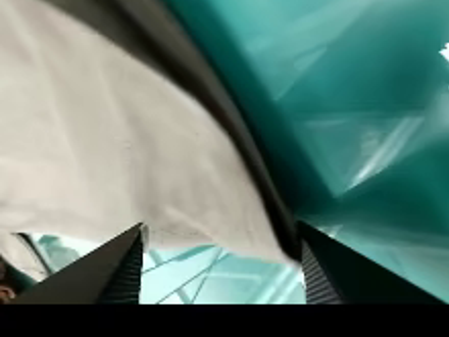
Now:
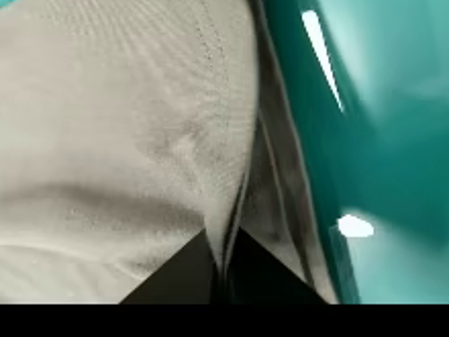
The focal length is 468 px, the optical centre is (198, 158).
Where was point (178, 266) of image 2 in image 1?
on the gripper
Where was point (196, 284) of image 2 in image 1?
on the gripper
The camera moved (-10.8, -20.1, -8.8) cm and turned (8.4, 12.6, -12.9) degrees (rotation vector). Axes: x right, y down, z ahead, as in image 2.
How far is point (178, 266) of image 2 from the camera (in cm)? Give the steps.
Same point in image 1: it moves with the camera, so can't triangulate
Depth ≈ 14.9 cm
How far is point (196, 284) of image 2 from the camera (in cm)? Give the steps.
Same point in image 1: it moves with the camera, so can't triangulate
Depth ≈ 13.7 cm
